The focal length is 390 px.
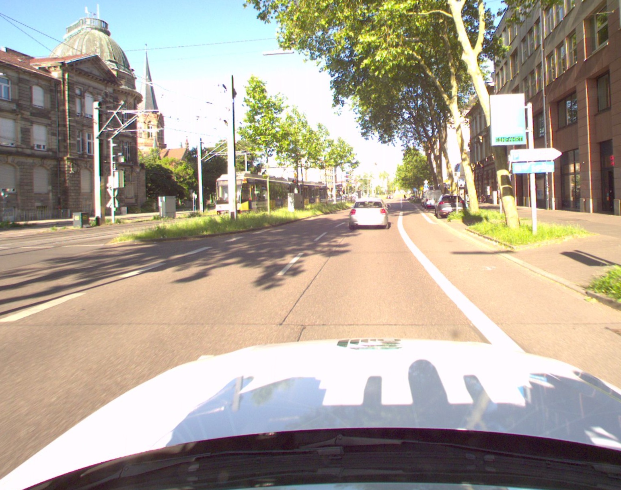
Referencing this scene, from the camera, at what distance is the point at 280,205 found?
121 ft

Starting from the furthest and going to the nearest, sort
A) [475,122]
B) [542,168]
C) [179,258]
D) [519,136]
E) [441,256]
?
1. [475,122]
2. [519,136]
3. [542,168]
4. [179,258]
5. [441,256]

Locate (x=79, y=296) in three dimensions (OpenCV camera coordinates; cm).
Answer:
(-347, 73, 670)

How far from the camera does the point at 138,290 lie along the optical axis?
7.03m

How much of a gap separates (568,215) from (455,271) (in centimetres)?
1512

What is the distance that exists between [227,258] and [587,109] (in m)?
20.6

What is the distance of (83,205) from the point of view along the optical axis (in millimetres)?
49842

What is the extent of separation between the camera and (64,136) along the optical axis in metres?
46.8

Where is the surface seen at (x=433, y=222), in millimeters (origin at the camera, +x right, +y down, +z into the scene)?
(6834, -1193, 20708)

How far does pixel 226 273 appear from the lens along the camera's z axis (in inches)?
321

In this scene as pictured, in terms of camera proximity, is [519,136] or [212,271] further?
[519,136]

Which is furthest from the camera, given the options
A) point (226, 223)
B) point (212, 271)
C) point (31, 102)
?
point (31, 102)

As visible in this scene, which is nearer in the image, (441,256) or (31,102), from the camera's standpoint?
(441,256)

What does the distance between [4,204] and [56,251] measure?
37195mm

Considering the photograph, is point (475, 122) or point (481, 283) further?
point (475, 122)

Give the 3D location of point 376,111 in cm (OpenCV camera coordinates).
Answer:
(556, -1101, 3097)

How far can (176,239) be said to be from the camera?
15079 millimetres

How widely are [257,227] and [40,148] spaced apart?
128 ft

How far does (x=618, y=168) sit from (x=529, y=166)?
14.0 meters

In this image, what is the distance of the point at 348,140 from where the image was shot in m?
48.8

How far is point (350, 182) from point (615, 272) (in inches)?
2048

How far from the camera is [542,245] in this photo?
992cm

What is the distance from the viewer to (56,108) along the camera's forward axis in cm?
4623
